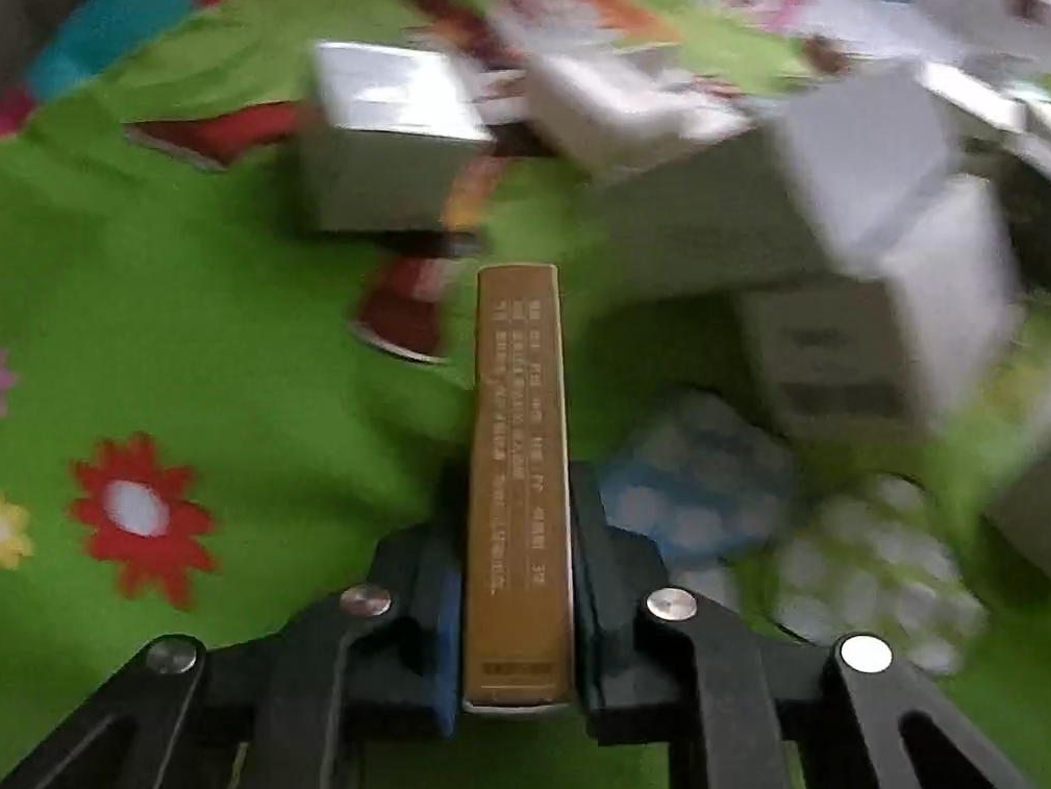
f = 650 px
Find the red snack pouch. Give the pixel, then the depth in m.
no red snack pouch in view

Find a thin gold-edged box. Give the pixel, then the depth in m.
x=519, y=476, 0.097 meters

